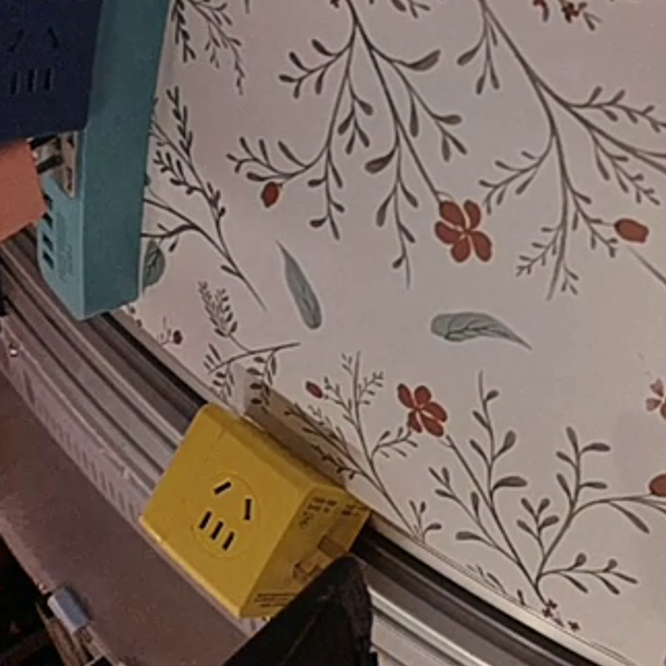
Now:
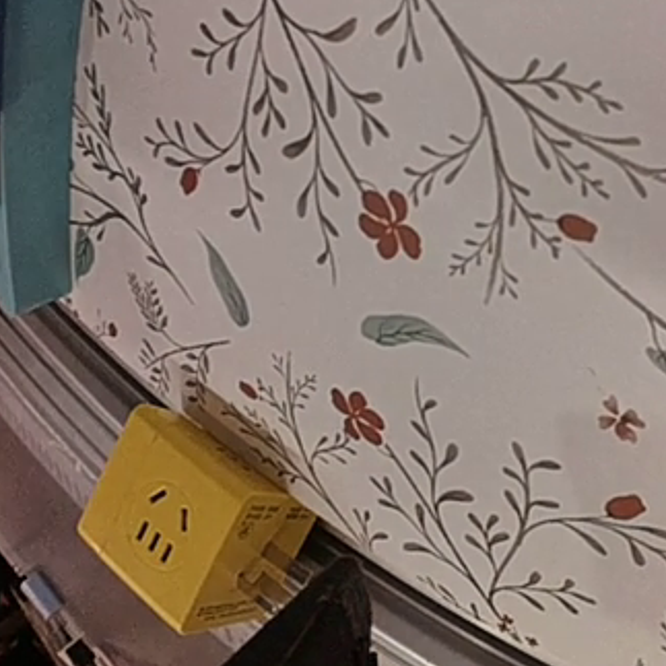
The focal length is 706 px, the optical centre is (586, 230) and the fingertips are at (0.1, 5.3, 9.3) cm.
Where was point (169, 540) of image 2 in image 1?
[231, 529]
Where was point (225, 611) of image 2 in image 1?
[279, 600]
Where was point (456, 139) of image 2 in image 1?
[527, 155]
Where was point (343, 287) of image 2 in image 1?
[416, 289]
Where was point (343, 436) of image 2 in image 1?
[406, 429]
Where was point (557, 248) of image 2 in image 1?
[614, 248]
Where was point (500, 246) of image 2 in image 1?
[563, 248]
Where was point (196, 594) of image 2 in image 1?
[256, 580]
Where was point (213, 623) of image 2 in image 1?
[267, 611]
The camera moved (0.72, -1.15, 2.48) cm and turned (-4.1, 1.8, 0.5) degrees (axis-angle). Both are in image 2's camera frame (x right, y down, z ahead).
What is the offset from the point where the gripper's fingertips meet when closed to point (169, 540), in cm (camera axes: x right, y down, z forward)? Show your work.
In image 1: (231, 529)
Lens distortion: too large to triangulate
Estimated depth ≈ 18.8 cm
Right of the camera ≈ -13.7 cm
Down from the camera ≈ 10.2 cm
From the fingertips = (right, down, depth) − fingertips = (-13.7, 10.2, 18.8) − (0.1, 5.3, 9.3) = (-13.8, 4.9, 9.5) cm
Between the fingers? no
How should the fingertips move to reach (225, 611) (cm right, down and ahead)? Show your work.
In image 1: (279, 600)
Lens distortion: too large to triangulate
Estimated depth ≈ 20.0 cm
Right of the camera ≈ -12.7 cm
Down from the camera ≈ 13.3 cm
From the fingertips = (right, down, depth) − fingertips = (-12.7, 13.3, 20.0) − (0.1, 5.3, 9.3) = (-12.8, 8.0, 10.7) cm
Between the fingers? no
